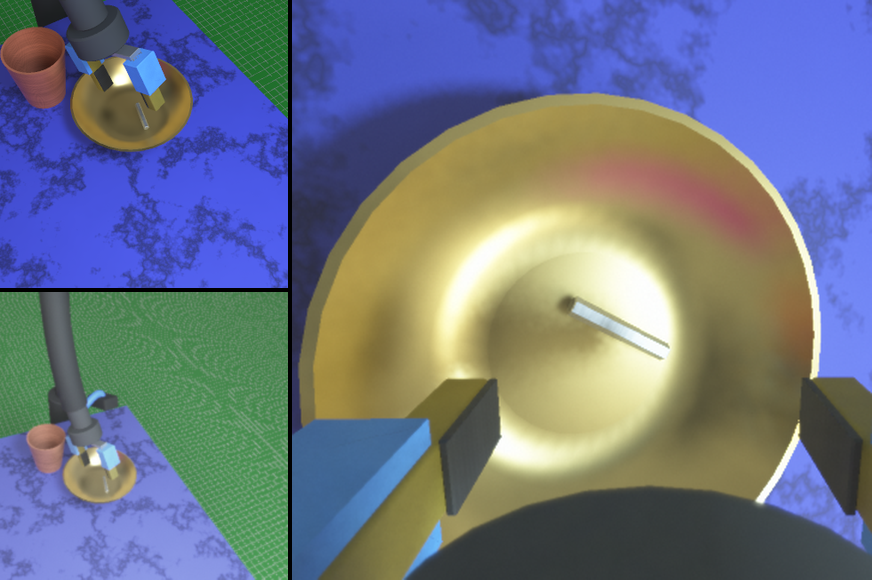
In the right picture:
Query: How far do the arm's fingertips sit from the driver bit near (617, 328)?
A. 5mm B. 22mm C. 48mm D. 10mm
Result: C. 48mm
